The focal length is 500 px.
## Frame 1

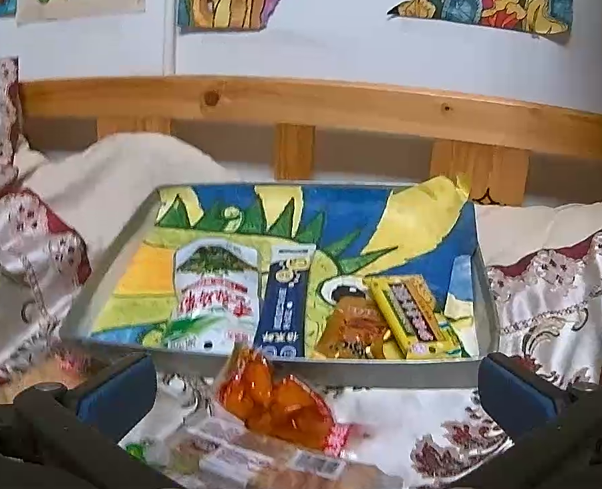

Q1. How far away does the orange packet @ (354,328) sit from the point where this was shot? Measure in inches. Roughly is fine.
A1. 16

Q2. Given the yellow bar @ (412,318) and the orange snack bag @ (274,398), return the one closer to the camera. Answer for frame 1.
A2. orange snack bag

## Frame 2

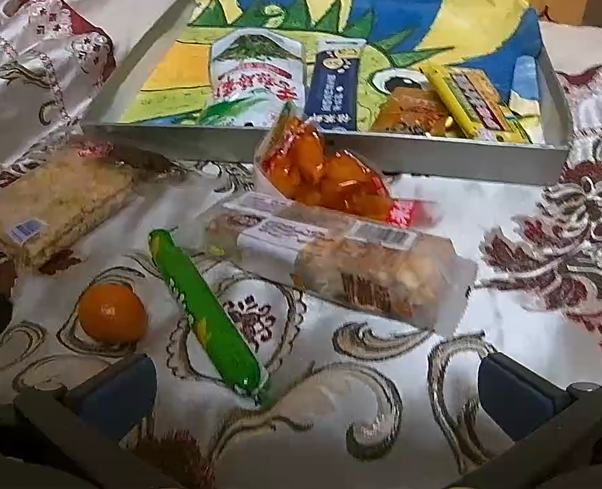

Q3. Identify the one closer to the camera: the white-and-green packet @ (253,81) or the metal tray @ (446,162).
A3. metal tray

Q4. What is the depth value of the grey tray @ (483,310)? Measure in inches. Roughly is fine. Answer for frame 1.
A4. 15

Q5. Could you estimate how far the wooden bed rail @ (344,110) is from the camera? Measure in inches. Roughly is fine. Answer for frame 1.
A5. 22

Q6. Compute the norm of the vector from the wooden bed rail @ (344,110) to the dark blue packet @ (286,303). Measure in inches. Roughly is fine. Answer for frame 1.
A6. 10

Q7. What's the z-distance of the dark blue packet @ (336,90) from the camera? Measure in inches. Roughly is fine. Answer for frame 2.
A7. 15

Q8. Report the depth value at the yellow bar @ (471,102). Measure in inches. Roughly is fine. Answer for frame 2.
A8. 13

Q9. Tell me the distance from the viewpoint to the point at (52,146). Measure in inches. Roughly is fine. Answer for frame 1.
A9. 27

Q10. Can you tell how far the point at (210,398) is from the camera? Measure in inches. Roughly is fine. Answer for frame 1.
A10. 14

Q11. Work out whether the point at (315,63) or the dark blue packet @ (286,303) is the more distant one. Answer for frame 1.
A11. point at (315,63)

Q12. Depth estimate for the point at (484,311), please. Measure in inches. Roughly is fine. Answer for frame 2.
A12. 8

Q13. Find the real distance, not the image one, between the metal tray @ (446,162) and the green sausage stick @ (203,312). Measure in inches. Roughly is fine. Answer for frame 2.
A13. 7

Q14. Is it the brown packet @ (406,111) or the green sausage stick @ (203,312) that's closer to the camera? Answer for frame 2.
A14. green sausage stick

